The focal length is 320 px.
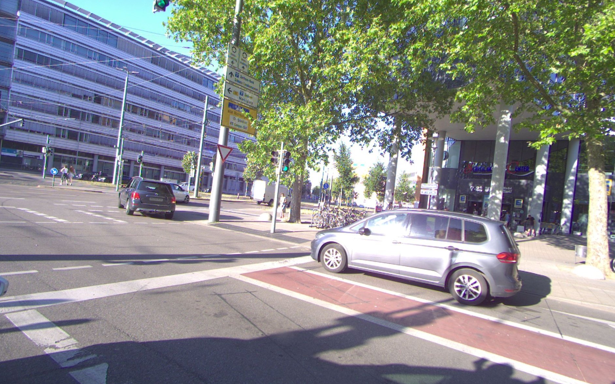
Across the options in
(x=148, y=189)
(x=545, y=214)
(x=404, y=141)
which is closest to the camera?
(x=148, y=189)

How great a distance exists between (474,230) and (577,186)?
35.0 metres

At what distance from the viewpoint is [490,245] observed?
575cm

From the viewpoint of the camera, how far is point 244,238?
1115cm

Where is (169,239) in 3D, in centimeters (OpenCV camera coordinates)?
(-390, 130, 904)

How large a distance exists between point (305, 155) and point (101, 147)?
5164 centimetres

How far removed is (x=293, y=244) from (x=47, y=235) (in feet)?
21.8

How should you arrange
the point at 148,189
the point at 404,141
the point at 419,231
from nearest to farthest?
the point at 419,231 < the point at 148,189 < the point at 404,141

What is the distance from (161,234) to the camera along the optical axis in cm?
976

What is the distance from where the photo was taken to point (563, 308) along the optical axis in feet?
21.1

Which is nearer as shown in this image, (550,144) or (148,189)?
(550,144)

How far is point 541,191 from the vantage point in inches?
1053

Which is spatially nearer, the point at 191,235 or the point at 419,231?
the point at 419,231

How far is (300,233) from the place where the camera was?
43.8ft

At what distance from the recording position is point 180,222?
1375 centimetres

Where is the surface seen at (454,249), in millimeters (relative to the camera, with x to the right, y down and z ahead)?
(2754, 1042, 5973)

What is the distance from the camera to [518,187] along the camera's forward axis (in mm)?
30309

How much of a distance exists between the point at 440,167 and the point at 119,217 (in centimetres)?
3123

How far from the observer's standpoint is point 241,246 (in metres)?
9.54

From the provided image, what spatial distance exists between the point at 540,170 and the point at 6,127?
65.7 metres

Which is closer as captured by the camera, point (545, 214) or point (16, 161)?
point (545, 214)

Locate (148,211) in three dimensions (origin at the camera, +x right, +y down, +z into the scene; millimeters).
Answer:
(-6536, 782, 13181)

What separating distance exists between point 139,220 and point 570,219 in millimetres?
37139
